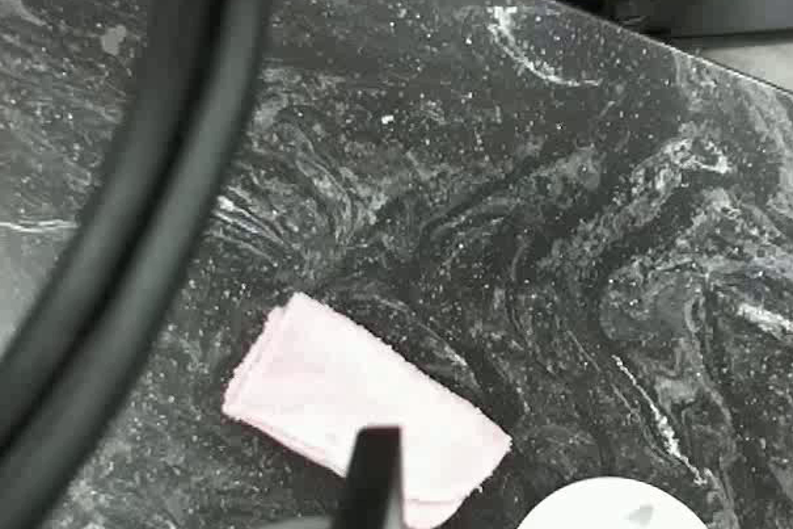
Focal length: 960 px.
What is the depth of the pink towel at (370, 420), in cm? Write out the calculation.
True size ≈ 14.2 cm
Opposite edges: (254, 345), (475, 488)
Apparent size = √((475 - 254)² + (488 - 345)²) = 263 px
Distance = focal length · true size / apparent size = 960 · 14.2 / 263 = 51.8 cm
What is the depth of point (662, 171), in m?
0.518
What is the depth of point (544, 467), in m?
0.546
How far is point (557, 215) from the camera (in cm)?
52.3
